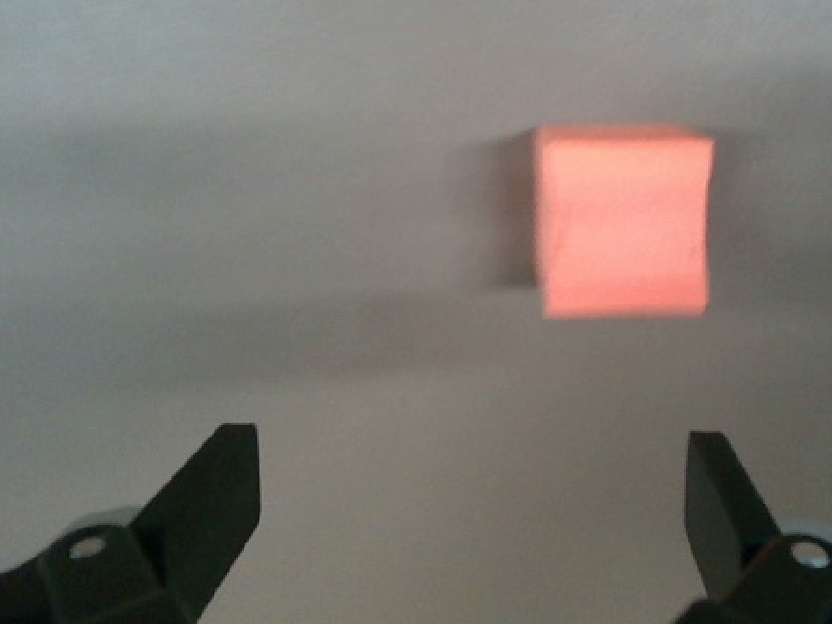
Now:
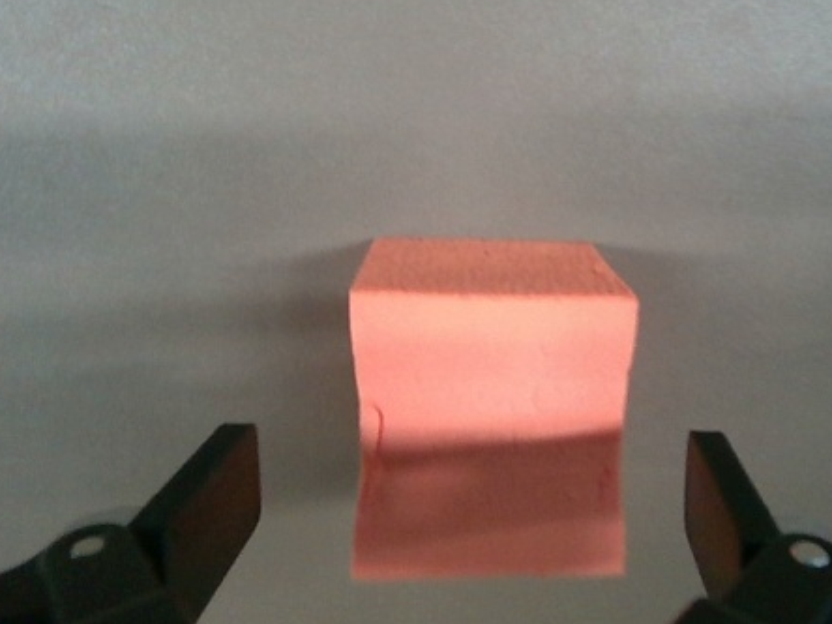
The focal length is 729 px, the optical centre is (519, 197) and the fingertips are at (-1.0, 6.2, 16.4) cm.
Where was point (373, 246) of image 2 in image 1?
[540, 129]
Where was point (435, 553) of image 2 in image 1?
[599, 295]
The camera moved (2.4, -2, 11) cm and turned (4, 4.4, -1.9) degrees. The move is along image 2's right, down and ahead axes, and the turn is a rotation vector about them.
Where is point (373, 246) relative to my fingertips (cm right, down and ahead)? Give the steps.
Match in image 1: (540, 129)
Lens distortion: small
Corrected for the turn = (540, 129) rotated by (-4, -4.4, 1.9) degrees = (485, 180)
Parallax in x = 485 - 373 = 112 px
Pixels from centre = 485 - 519 = -34 px
Depth = (focal length · move right - pixels from centre · move ahead) / parallax = (729 · 2.4 - (-34) · 11) / 112 = (1749.6 - (-374)) / 112 = 2123.6 / 112 = 19.0 cm
Right of the camera = (x - centre x) · depth / focal length = (373 - 519) · 19.0 / 729 = -3.8 cm
Down from the camera = (y - centre y) · depth / focal length = (246 - 197) · 19.0 / 729 = 1.3 cm
Offset = (right, down, depth) - fingertips = (-3.8, 1.3, 19.0) - (-1.0, 6.2, 16.4) = (-2.8, -4.9, 2.6) cm
Between the fingers? no
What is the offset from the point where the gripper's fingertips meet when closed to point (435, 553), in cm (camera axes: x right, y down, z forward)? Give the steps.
Match in image 1: (599, 295)
Lens distortion: small
Corrected for the turn = (599, 295) rotated by (-4, -4.4, 1.9) degrees = (539, 348)
Parallax in y = 348 - 553 = -205 px
Pixels from centre = 348 - 197 = 151 px
Depth = (focal length · move down - pixels from centre · move ahead) / parallax = (729 · (-2) - 151 · 11) / (-205) = (-1458 - 1661) / (-205) = -3119 / (-205) = 15.2 cm
Right of the camera = (x - centre x) · depth / focal length = (435 - 519) · 15.2 / 729 = -1.8 cm
Down from the camera = (y - centre y) · depth / focal length = (553 - 197) · 15.2 / 729 = 7.4 cm
Offset = (right, down, depth) - fingertips = (-1.8, 7.4, 15.2) - (-1.0, 6.2, 16.4) = (-0.8, 1.2, -1.2) cm
Between the fingers? maybe
